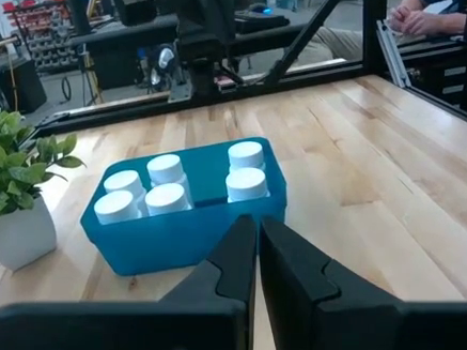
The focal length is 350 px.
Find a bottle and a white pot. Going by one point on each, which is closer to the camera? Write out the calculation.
Bottle: at (247, 183), depth ≈ 30.4 cm
White pot: at (16, 237), depth ≈ 35.2 cm
Depths: 30.4 < 35.2
Answer: bottle
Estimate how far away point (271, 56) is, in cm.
116.8
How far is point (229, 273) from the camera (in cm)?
6.8
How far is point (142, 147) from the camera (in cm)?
63.0
